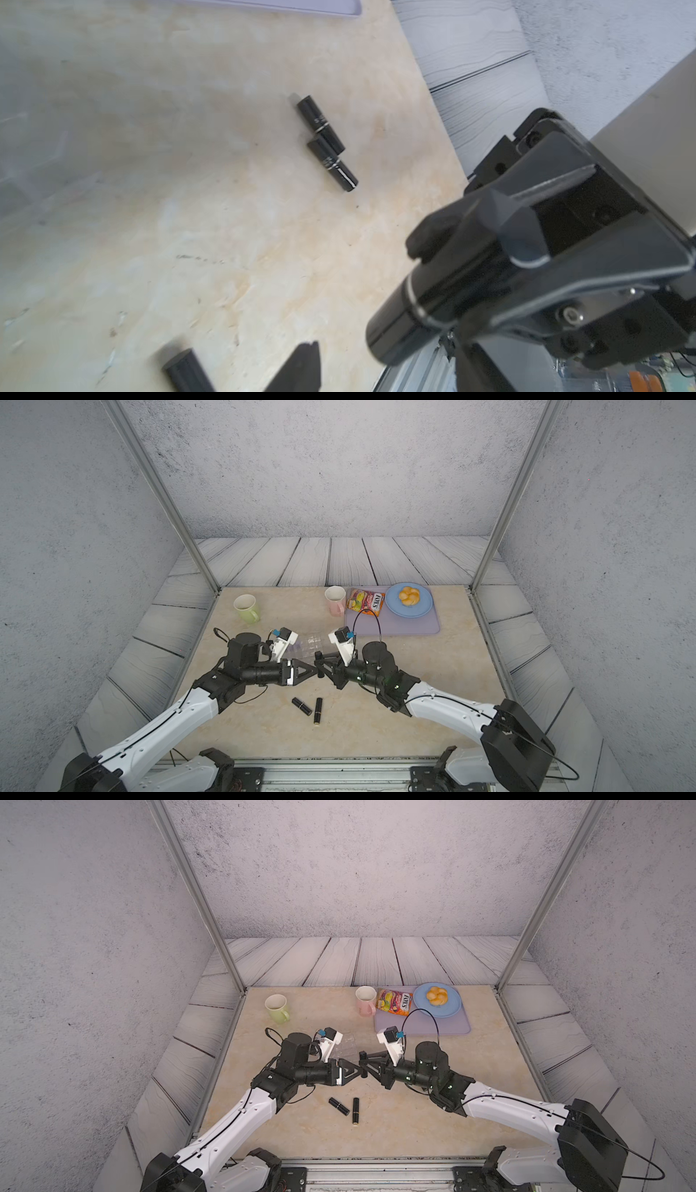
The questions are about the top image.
Input: What is the distance that the fingertips are from the held tube at [397, 321]? No need to be exact. Answer in a sentence.
Output: I estimate 1 cm.
